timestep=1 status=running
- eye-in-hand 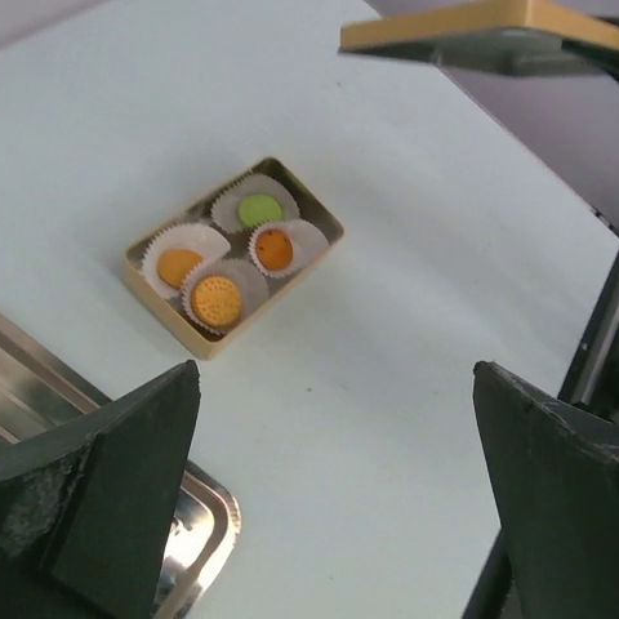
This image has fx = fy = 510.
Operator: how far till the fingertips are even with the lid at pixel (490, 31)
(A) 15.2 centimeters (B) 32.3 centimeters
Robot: (A) 15.2 centimeters
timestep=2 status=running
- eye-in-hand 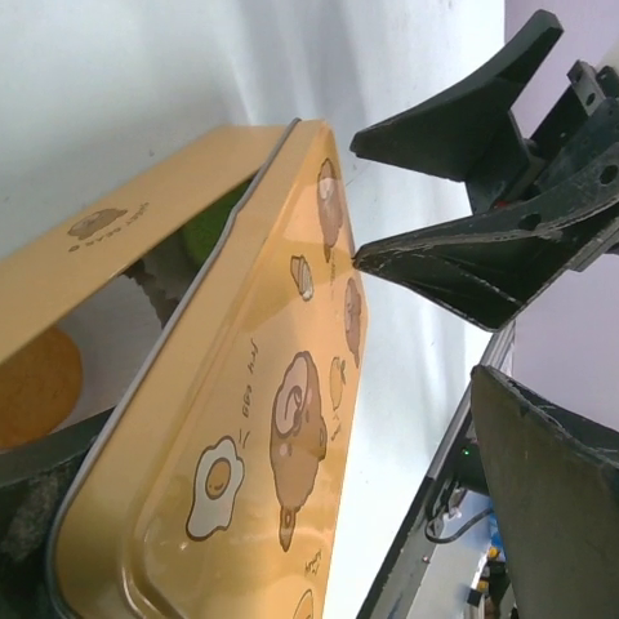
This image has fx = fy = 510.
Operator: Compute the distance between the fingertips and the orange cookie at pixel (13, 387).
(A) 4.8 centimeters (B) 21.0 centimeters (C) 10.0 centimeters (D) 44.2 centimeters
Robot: (C) 10.0 centimeters
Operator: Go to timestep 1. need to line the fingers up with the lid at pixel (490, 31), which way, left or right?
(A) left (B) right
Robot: (B) right
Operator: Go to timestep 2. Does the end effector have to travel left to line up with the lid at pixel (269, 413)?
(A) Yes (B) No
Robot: (A) Yes
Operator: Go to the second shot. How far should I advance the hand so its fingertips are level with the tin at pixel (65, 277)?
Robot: 1.2 centimeters
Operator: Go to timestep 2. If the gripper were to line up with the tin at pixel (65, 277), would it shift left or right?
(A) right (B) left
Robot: (B) left
